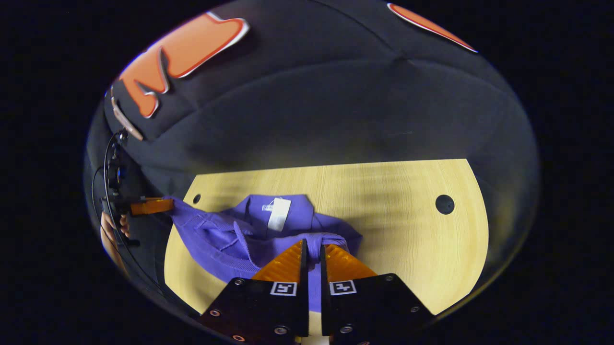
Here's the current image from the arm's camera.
[request] Tell me how far into the scene point column 274, row 247 sits, measured from the camera.
[reply] 178 millimeters
[request] Tell me how far into the scene point column 364, row 254 sits, measured from the camera.
[reply] 257 millimeters
[request] If you stretched a string from point column 315, row 204 straight to point column 274, row 247, how long would it be?
[reply] 207 millimeters
[request] Depth to point column 315, row 204, please.
[reply] 373 millimeters
[request] Is point column 219, row 145 in excess of 220 millimeters from the lens? Reply YES or NO.
[reply] YES
[request] Point column 317, row 255 or point column 441, row 184, which one's closer?
[reply] point column 317, row 255
